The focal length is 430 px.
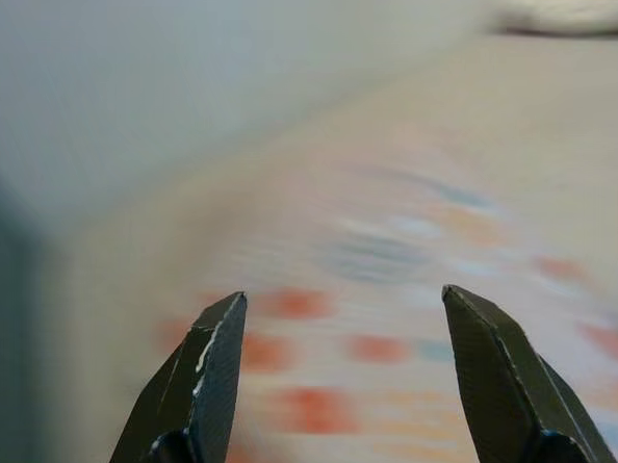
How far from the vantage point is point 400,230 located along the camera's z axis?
335 millimetres

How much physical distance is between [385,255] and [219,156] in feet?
2.01

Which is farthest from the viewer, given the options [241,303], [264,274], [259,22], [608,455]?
[259,22]

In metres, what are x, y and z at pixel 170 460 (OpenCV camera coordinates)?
(-0.022, 0.037, 0.068)

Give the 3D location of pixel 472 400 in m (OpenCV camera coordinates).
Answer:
(0.036, 0.037, 0.092)

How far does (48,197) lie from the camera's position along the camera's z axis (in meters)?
0.81

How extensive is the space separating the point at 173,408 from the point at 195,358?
1.1cm

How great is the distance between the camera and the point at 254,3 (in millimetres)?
771

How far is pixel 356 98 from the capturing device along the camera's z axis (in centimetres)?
88.5

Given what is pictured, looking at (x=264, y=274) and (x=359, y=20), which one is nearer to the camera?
(x=264, y=274)

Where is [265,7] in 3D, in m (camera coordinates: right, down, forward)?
(-0.080, -0.414, 0.781)

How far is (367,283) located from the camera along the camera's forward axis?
11.68 inches

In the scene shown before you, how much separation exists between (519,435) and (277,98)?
2.750 feet

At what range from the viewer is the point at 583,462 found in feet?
0.21

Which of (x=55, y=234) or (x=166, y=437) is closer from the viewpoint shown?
(x=166, y=437)

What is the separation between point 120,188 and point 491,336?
861 mm

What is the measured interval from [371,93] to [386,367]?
74.1cm

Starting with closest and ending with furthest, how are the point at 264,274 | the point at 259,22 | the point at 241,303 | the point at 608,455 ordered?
the point at 608,455
the point at 241,303
the point at 264,274
the point at 259,22

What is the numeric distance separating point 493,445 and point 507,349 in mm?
19

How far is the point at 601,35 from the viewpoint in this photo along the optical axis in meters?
0.85

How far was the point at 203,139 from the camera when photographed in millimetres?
835

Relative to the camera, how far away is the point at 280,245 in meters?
0.34

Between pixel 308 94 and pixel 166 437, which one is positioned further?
pixel 308 94
